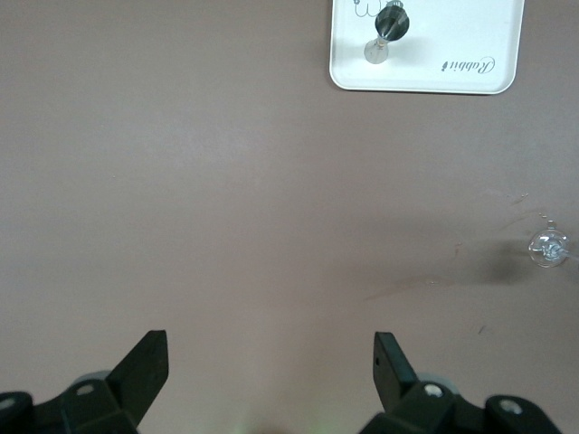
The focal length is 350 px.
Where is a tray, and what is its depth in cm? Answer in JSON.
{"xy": [434, 81], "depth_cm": 59.1}
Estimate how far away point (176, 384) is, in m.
0.690
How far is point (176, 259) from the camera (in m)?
0.656
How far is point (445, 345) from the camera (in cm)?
65.5
